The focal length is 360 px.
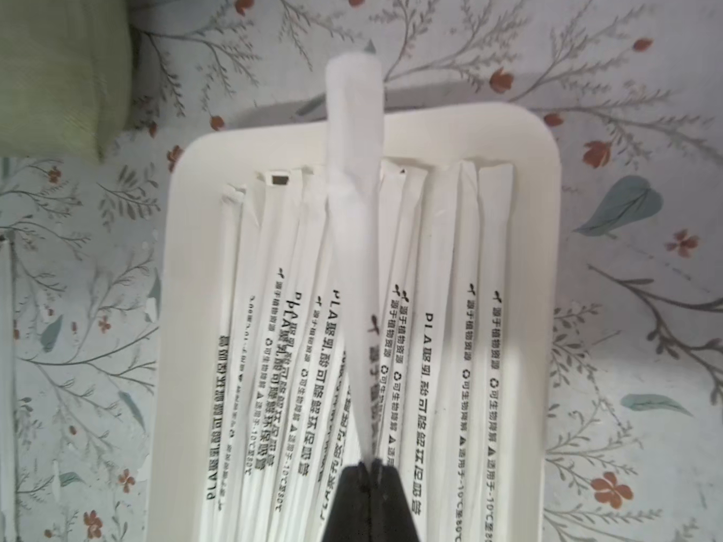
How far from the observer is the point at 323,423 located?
188 mm

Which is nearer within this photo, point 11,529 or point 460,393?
point 460,393

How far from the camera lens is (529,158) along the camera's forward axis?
0.165 meters

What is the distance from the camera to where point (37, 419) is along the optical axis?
0.947ft

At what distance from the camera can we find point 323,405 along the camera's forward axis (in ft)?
0.617

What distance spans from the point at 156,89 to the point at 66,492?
0.288 meters

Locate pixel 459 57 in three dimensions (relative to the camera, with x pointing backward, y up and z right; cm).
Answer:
(-19.0, 10.3, 5.1)

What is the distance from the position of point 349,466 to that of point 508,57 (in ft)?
0.616

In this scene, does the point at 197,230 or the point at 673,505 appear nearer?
the point at 673,505

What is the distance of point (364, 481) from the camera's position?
0.275ft

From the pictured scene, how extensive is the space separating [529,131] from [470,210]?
0.138 feet

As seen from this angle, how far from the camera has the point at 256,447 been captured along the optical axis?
0.676 ft

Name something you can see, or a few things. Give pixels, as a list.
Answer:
- held straw [353,136]

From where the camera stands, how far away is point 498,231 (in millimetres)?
177

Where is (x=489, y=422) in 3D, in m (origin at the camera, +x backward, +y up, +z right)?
(-0.172, -0.069, 0.062)

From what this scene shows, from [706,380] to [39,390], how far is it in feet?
1.406

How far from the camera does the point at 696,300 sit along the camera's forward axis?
14.7 cm

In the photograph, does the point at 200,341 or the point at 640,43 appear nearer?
the point at 640,43
